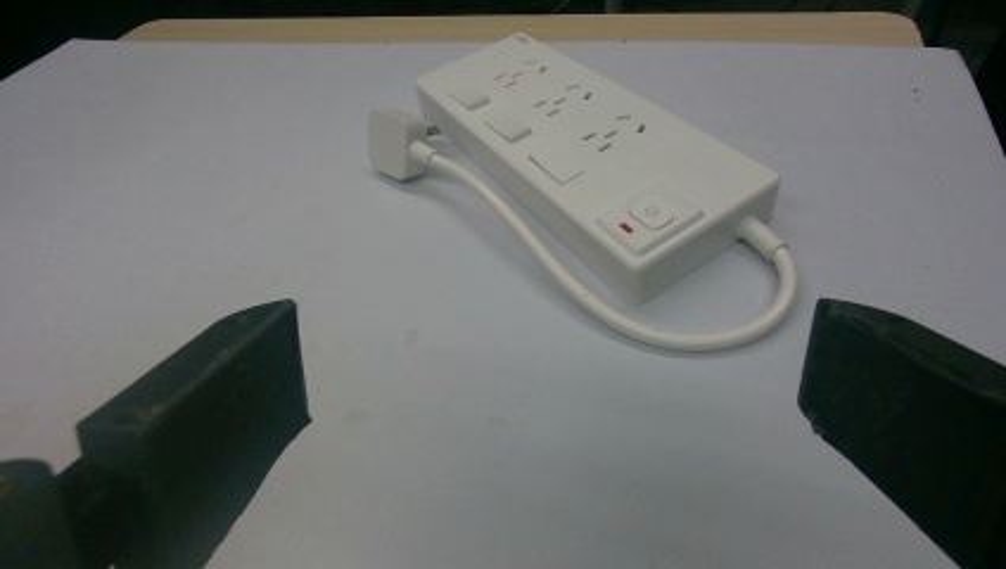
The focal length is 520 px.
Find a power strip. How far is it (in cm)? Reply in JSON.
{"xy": [637, 188], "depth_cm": 23.2}
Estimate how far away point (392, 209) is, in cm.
29.0
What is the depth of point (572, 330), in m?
0.219
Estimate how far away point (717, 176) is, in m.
0.229
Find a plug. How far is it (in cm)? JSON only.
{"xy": [399, 131], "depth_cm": 28.2}
